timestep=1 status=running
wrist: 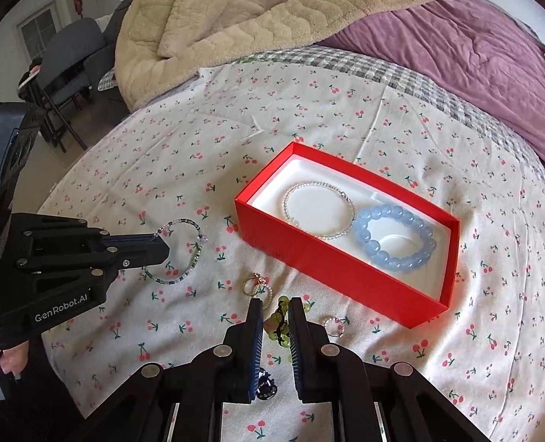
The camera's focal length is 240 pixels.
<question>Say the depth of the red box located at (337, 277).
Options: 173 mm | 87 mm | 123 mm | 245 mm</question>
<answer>173 mm</answer>
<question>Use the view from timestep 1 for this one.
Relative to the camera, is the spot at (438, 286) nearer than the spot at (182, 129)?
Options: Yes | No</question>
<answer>Yes</answer>
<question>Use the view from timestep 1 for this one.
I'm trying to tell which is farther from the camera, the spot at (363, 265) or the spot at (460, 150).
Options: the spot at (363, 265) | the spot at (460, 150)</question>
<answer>the spot at (460, 150)</answer>
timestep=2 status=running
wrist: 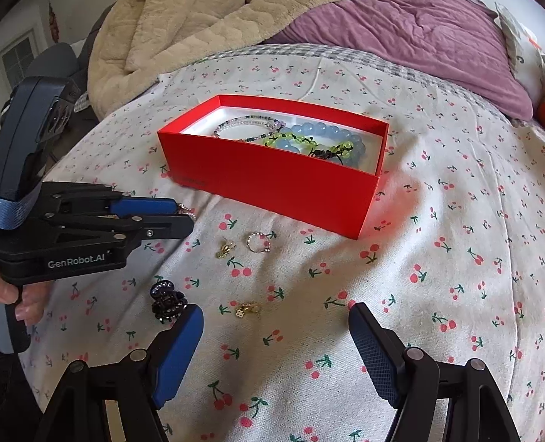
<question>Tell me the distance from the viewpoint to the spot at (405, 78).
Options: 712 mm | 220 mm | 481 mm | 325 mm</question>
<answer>325 mm</answer>
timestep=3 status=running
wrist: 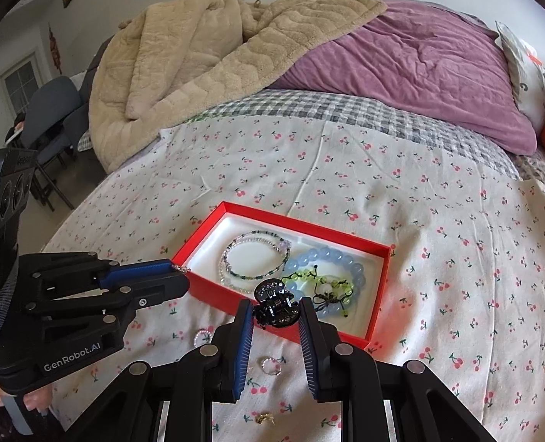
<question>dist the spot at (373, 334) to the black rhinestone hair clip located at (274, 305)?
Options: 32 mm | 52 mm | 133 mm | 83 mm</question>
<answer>133 mm</answer>
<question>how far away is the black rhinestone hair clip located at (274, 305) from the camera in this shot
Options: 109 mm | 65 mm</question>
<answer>109 mm</answer>
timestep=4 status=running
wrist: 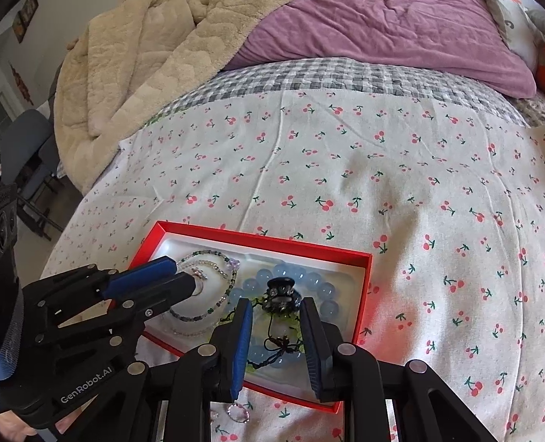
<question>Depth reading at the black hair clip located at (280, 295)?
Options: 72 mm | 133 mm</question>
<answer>133 mm</answer>
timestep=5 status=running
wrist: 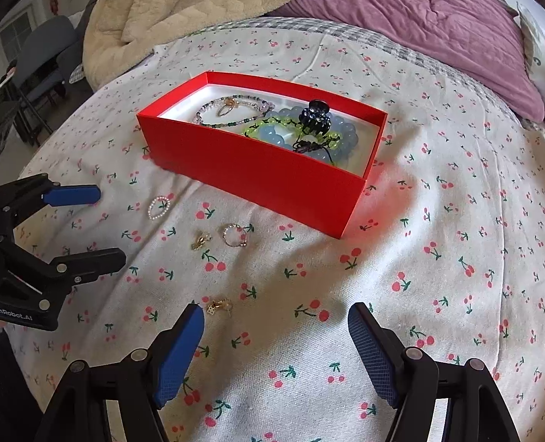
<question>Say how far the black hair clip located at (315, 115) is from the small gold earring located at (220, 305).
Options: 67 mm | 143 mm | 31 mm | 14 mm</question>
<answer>143 mm</answer>
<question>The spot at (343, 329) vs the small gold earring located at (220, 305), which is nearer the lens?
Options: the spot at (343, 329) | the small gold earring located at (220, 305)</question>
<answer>the spot at (343, 329)</answer>
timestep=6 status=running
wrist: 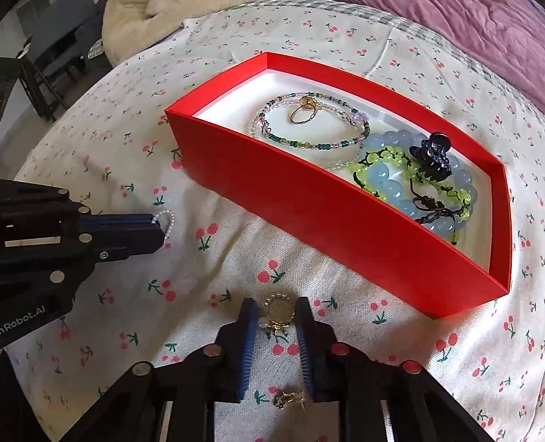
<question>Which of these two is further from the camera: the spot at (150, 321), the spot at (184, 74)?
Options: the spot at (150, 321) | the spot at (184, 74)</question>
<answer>the spot at (184, 74)</answer>
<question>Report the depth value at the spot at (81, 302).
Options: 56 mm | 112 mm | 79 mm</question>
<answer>112 mm</answer>
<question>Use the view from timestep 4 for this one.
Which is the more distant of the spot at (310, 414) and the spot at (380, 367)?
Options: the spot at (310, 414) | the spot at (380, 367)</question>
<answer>the spot at (310, 414)</answer>
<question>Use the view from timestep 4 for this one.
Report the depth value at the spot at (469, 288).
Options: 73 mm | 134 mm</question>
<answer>134 mm</answer>
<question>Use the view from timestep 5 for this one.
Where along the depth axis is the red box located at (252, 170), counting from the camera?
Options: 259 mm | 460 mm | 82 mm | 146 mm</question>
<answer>146 mm</answer>
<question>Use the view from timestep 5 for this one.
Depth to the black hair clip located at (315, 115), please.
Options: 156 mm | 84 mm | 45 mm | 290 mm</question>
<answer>156 mm</answer>
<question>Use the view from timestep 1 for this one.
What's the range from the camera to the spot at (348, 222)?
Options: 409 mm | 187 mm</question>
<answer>187 mm</answer>
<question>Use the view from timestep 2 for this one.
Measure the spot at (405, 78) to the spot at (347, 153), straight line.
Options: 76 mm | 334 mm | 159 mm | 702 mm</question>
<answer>334 mm</answer>
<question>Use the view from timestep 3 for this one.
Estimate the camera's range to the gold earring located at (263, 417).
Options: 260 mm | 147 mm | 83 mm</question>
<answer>147 mm</answer>
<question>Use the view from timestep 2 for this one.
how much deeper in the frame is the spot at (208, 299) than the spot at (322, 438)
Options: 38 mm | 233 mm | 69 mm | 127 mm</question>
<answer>69 mm</answer>
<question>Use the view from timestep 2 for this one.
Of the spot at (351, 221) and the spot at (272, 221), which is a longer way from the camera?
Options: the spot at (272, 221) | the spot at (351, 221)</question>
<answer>the spot at (272, 221)</answer>
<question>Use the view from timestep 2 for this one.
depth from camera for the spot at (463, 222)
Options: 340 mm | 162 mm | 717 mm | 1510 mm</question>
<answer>162 mm</answer>
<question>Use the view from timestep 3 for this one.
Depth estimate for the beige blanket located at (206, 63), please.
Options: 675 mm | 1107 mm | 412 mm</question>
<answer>675 mm</answer>
